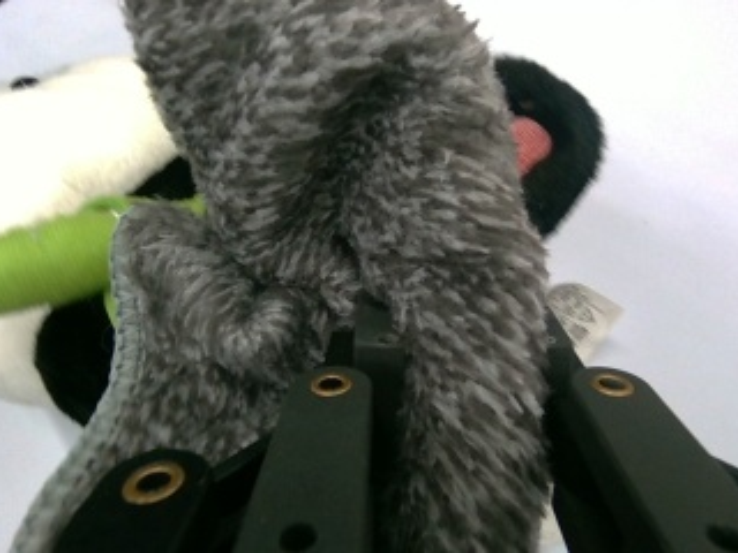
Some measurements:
Distance from the small white tag at pixel [584, 312] to pixel [337, 390]? ~16 centimetres
Distance from pixel [577, 482] to pixel [206, 316]? ~7 centimetres
Distance from pixel [653, 104] to pixel [531, 448]? ~22 centimetres
Distance from pixel [598, 38] to pixel [455, 385]? ~26 centimetres
What's the z-distance of the small white tag at pixel [584, 312] from the camera? ~20 centimetres
Which is nearest the camera out of pixel [337, 390] and pixel [598, 38]? pixel [337, 390]
